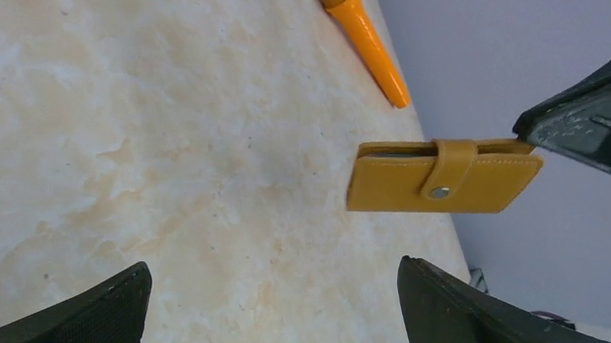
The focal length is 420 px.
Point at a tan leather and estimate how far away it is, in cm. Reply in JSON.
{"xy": [444, 175], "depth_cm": 24.7}
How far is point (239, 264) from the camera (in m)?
0.325
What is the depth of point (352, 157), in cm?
52.3
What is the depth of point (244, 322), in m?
0.313
